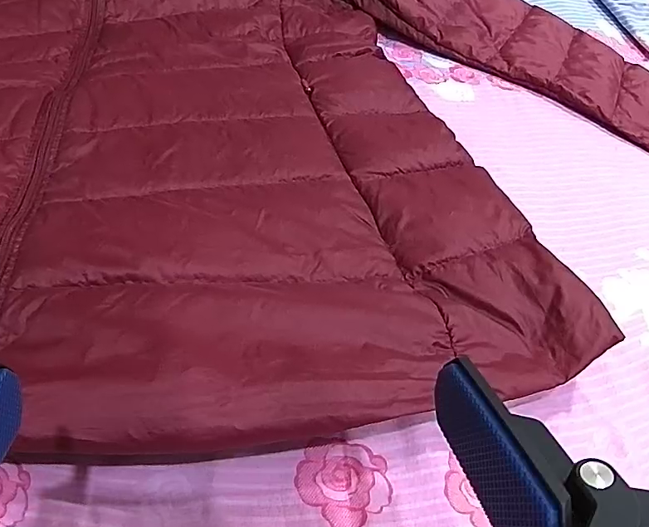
<question>What's the camera depth reading for the spot at (131, 249)?</question>
<answer>Roughly 8.7 inches.</answer>
<question>i need the depth for the spot at (432, 420)</question>
<answer>Roughly 8.1 inches.</answer>
<question>Figure out the depth difference between the spot at (495, 277) and the closer spot at (126, 371)</question>
<answer>Roughly 2.5 inches.</answer>
<question>Say whether the spot at (93, 186) sits closer to the lens than the spot at (118, 518) does. (yes/no)</question>
<answer>No.</answer>
